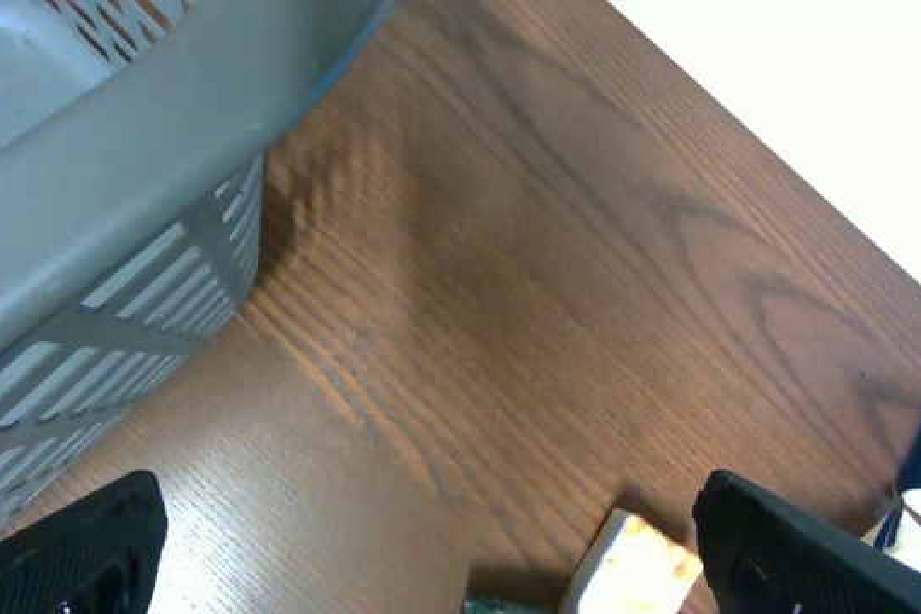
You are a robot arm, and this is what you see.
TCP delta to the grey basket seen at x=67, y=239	Left: 5.0 centimetres; up: 4.7 centimetres; forward: 0.3 centimetres.
